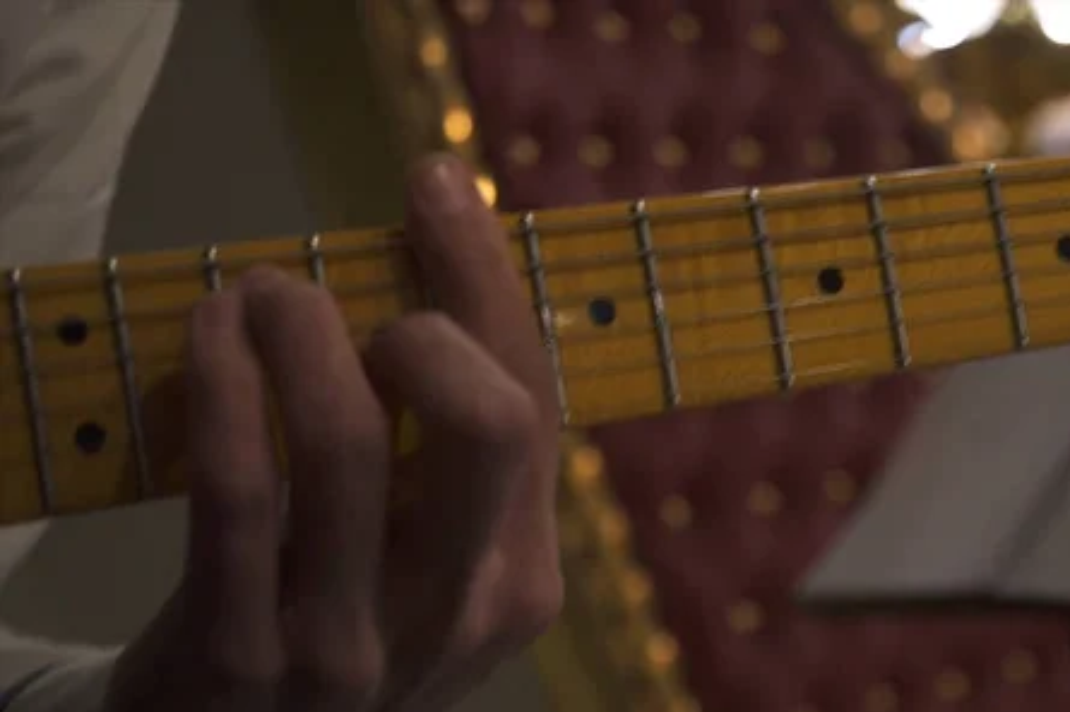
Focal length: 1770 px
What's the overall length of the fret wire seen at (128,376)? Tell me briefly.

Probably 0.05 metres.

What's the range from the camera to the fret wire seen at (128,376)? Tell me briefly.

The camera is 0.38 metres from the fret wire seen at (128,376).

